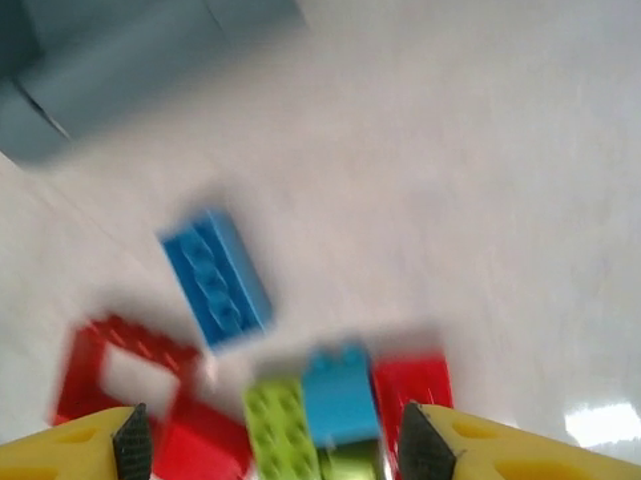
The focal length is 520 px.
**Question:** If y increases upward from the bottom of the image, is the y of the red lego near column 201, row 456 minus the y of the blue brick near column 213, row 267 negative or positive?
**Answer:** Negative.

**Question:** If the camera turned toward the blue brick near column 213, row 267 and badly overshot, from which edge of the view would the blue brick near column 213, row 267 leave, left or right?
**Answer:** Right.

